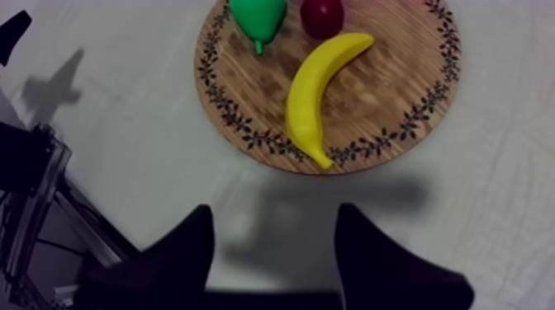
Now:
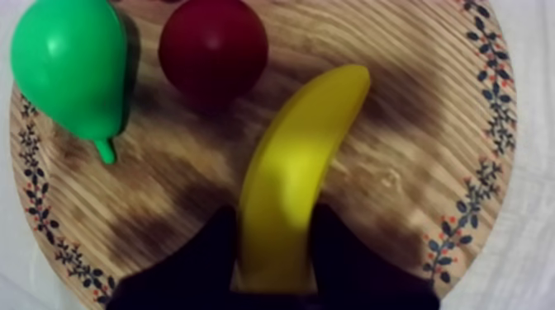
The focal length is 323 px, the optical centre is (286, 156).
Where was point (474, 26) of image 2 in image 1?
[442, 25]
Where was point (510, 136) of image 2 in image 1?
[455, 74]
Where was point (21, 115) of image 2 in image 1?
[211, 26]
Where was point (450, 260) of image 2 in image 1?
[416, 126]
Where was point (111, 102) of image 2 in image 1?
[272, 24]
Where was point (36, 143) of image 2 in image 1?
[217, 39]
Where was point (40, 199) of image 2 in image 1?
[209, 64]
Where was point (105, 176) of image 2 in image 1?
[253, 59]
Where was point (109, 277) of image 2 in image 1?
[236, 104]
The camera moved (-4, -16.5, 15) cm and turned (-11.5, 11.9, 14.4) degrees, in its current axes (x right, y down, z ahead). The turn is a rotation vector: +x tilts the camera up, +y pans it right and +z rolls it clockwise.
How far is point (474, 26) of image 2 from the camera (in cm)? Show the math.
Same point in image 1: (442, 25)
Lens distortion: too large to triangulate
Estimated depth ≈ 14.2 cm
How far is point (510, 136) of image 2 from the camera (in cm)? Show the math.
Same point in image 1: (455, 74)
Lens distortion: too large to triangulate
Estimated depth ≈ 14.3 cm
